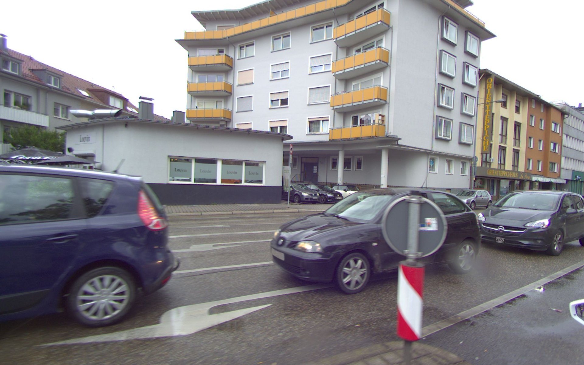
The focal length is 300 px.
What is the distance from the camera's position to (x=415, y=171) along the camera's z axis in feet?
84.6

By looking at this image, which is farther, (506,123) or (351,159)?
(506,123)

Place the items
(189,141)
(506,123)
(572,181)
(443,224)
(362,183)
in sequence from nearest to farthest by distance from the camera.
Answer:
(443,224), (189,141), (362,183), (506,123), (572,181)

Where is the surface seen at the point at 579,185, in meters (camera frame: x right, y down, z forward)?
(53.50, 0.07, 56.15)

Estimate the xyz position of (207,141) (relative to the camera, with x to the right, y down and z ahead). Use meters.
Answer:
(-4.81, -2.30, 16.67)

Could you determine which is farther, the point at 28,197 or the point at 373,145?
the point at 373,145

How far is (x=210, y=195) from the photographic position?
55.5ft

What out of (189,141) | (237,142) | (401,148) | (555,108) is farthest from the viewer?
(555,108)

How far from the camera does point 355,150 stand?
97.4ft

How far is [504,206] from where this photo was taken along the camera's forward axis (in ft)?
23.8

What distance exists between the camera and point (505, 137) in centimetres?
3560

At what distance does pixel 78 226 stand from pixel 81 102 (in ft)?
129

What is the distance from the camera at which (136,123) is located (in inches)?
598

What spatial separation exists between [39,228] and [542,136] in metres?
55.0

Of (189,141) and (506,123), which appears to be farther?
(506,123)

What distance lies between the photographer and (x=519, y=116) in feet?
122

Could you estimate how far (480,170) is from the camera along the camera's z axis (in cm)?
3042

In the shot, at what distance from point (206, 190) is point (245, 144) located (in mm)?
3372

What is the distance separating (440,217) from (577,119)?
235ft

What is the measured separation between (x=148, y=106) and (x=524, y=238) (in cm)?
1934

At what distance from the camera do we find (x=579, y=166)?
181 ft

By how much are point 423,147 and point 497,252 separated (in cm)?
1938

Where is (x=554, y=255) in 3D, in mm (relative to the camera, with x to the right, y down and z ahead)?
(5734, 1500, 6590)
